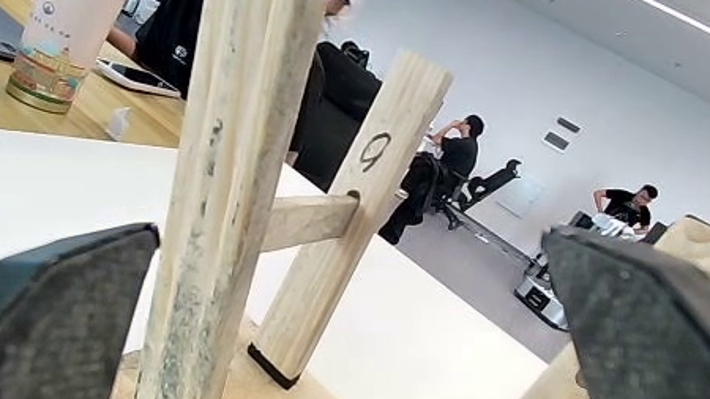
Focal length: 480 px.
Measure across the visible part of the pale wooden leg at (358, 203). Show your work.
Real span ≈ 20.8 cm
Edge pixels: (271, 376), (429, 63)
Apparent span = √((429 − 271)² + (376 − 63)²) = 351 px
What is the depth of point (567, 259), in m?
0.09
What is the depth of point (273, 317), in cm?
29.5
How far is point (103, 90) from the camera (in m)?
0.66
